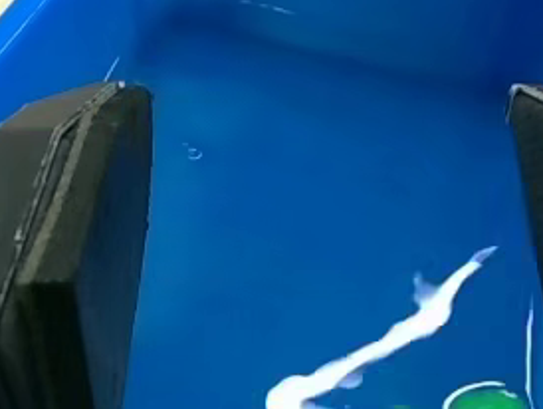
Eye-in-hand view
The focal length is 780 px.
Between the point at [337, 370] and the point at [109, 209], which is nearer the lens? Reply in plain English. Pretty sure it's the point at [109, 209].
Can you see whether the point at [68, 60] or the point at [88, 241] is farther from the camera? Reply in plain English. The point at [68, 60], it's more distant.
Depth difference? the point at [393, 58] vs. the point at [86, 14]. No need to be exact. Reply in plain English. Around 5 centimeters deeper.
Depth reading at the point at [314, 352]? No need to be exact. Reply in plain English. Roughly 22 centimeters.
Distance, the point at [86, 14] to the point at [314, 352]? No need to be exact. Reply in plain English. Approximately 13 centimeters.
Could you work out the distance between the point at [109, 209] and the point at [337, 370]? No need to be exact. Reply in plain English. 16 centimeters
